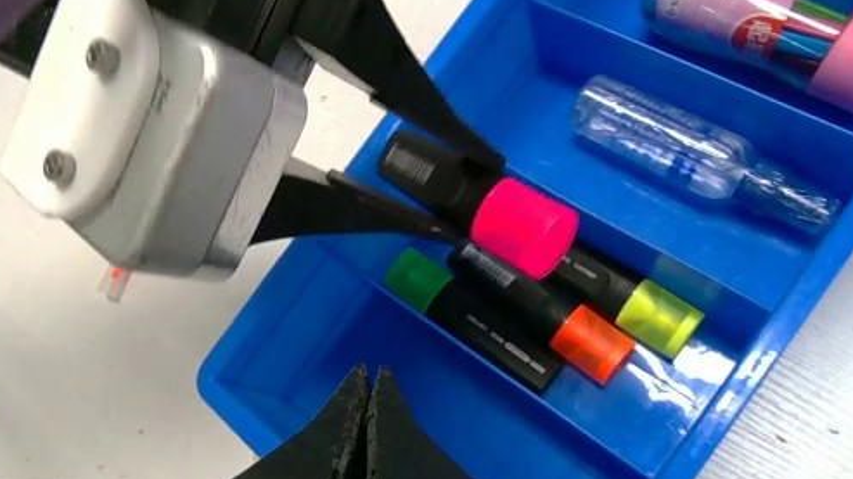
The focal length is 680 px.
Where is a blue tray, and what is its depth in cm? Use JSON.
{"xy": [556, 19], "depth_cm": 34.2}
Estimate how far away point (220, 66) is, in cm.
10.8
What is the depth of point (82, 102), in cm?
11.1
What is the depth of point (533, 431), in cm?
34.1
